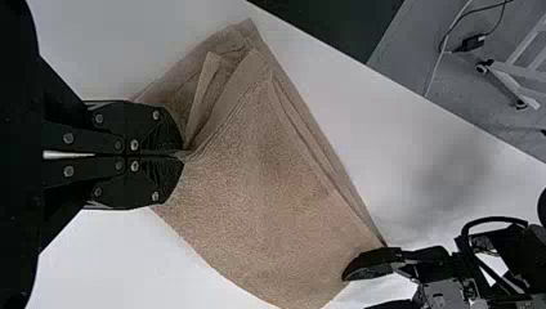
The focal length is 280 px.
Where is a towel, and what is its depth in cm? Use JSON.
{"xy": [264, 209], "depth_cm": 31.1}
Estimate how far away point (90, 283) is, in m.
0.320
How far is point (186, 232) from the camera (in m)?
0.293
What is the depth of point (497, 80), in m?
1.406
